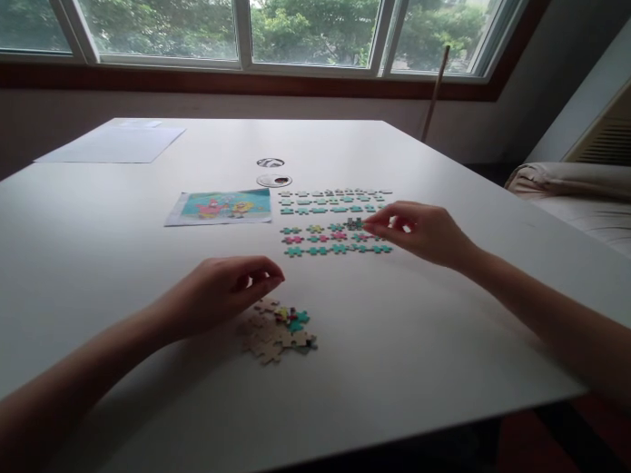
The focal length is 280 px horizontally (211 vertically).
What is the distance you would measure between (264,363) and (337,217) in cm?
25.4

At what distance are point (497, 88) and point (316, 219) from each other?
2.100 metres

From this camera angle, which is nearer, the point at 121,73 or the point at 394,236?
the point at 394,236

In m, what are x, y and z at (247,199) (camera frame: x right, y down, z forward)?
(-0.113, -0.083, 0.461)

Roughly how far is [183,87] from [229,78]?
251mm

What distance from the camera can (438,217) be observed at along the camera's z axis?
0.272 metres

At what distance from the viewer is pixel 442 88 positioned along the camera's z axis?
58.15 inches

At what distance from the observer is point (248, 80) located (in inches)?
48.79

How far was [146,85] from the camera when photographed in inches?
48.16

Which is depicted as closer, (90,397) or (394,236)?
(90,397)

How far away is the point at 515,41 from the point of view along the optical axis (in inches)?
53.35

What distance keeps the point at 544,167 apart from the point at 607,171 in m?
0.309

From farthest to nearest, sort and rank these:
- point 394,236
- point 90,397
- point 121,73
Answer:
1. point 121,73
2. point 394,236
3. point 90,397

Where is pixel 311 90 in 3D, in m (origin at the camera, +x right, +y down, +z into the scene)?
(-0.023, -1.051, 1.353)

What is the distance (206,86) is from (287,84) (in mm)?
420

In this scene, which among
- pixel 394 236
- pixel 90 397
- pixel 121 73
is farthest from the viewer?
pixel 121 73

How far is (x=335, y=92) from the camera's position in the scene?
139.6cm

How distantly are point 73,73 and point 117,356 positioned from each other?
1.719 metres

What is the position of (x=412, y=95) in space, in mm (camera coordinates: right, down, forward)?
(584, -1114, 1493)

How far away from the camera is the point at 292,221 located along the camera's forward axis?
1.374 feet

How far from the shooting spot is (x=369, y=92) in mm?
1419

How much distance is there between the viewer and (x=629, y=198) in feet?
4.109
